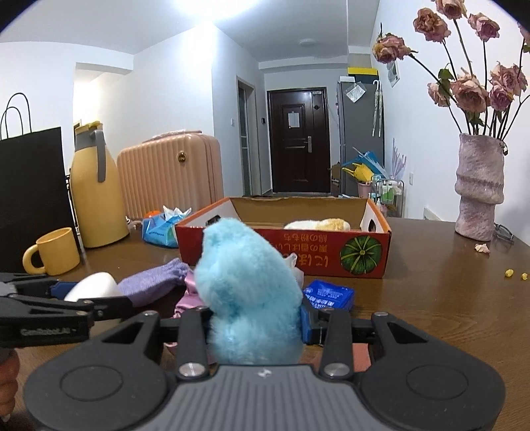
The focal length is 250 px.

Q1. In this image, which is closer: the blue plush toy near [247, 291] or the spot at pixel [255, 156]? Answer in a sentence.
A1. Of the spot at pixel [255, 156] and the blue plush toy near [247, 291], the one nearer the lens is the blue plush toy near [247, 291].

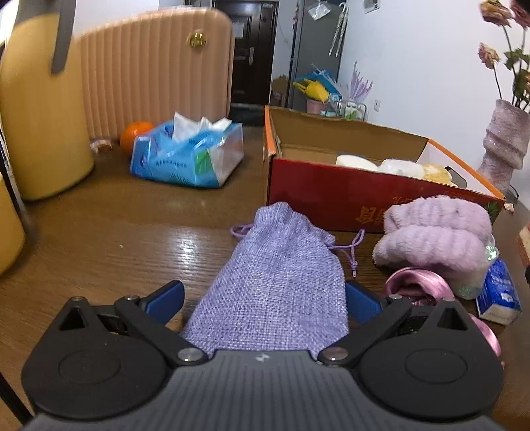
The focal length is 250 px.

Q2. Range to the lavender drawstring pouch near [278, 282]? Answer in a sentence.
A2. In this image, the depth of the lavender drawstring pouch near [278, 282] is roughly 0.4 ft.

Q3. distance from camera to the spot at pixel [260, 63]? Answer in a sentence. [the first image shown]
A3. The range from the camera to the spot at pixel [260, 63] is 12.6 ft.

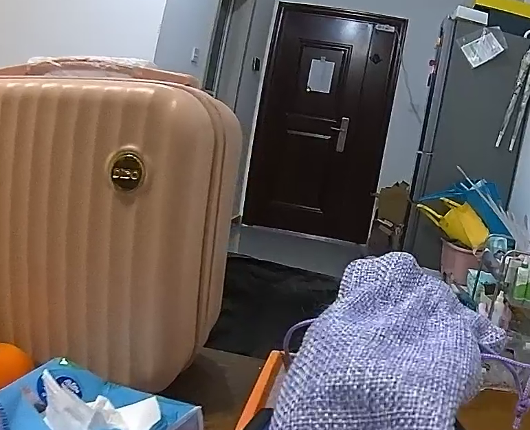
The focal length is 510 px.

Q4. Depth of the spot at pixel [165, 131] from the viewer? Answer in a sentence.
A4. The distance from the camera to the spot at pixel [165, 131] comes out to 1.1 ft.

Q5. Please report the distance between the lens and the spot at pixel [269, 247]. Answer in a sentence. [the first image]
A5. As far as I can tell, the spot at pixel [269, 247] is 0.4 ft from the camera.

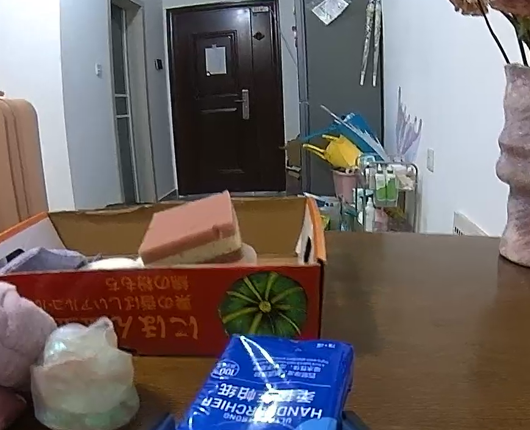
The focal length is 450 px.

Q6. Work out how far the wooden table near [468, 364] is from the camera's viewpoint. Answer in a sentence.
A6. The wooden table near [468, 364] sits 0.9 ft from the camera.

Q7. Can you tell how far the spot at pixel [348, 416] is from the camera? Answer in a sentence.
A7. The spot at pixel [348, 416] is at a depth of 0.4 ft.

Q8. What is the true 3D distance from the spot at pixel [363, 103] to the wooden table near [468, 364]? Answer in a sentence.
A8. Going straight from the spot at pixel [363, 103] to the wooden table near [468, 364] covers 9.3 ft.

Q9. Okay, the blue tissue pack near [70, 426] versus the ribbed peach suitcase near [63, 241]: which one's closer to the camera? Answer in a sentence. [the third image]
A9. Of the ribbed peach suitcase near [63, 241] and the blue tissue pack near [70, 426], the one nearer the lens is the blue tissue pack.

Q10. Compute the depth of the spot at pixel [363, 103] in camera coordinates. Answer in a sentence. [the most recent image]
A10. As far as I can tell, the spot at pixel [363, 103] is 9.7 ft from the camera.

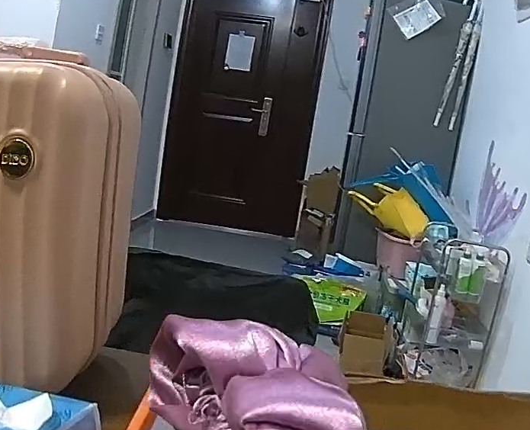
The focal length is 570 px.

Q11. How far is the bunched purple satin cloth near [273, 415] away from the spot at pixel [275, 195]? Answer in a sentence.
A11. The bunched purple satin cloth near [273, 415] and the spot at pixel [275, 195] sit about 15.2 ft from each other.

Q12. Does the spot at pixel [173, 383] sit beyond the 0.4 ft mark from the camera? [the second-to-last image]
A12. Yes

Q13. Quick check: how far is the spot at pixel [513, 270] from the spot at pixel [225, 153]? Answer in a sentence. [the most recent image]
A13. The distance separating the spot at pixel [513, 270] and the spot at pixel [225, 153] is roughly 10.4 ft.

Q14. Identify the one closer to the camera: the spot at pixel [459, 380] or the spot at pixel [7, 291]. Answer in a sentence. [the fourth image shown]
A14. Comparing the spot at pixel [459, 380] with the spot at pixel [7, 291], the nearer to the camera is the spot at pixel [7, 291].

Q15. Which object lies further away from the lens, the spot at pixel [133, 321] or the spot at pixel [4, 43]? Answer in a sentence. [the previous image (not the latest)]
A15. Given the spot at pixel [133, 321] and the spot at pixel [4, 43], the farther one from the lens is the spot at pixel [4, 43].

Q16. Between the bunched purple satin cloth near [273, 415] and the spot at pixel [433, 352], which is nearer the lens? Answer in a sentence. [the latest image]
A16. Looking at the spot at pixel [433, 352] and the bunched purple satin cloth near [273, 415], the camera sits closer to the bunched purple satin cloth near [273, 415].

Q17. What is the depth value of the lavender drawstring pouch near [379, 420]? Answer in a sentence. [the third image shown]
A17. Measured from the camera, the lavender drawstring pouch near [379, 420] is 0.4 ft away.

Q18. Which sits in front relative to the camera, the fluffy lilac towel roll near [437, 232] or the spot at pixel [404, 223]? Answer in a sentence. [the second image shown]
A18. Of the fluffy lilac towel roll near [437, 232] and the spot at pixel [404, 223], nearest the camera position is the fluffy lilac towel roll near [437, 232].

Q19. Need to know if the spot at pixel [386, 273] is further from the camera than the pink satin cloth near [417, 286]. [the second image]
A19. Yes

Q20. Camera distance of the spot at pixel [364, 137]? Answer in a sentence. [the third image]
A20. Along the camera's viewing axis, the spot at pixel [364, 137] is 14.9 ft out.

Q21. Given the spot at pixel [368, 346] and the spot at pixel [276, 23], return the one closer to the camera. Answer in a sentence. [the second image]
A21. For the spot at pixel [368, 346] versus the spot at pixel [276, 23], closer to the camera is the spot at pixel [368, 346].

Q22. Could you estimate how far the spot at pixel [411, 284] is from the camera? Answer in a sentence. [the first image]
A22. The picture puts the spot at pixel [411, 284] at a depth of 1.0 ft.

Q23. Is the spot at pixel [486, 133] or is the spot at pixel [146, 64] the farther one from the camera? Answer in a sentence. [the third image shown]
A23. Of the pair the spot at pixel [486, 133] and the spot at pixel [146, 64], the one farther out is the spot at pixel [486, 133].

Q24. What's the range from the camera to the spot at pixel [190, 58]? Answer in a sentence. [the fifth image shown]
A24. Relative to the camera, the spot at pixel [190, 58] sits at a depth of 15.1 ft.

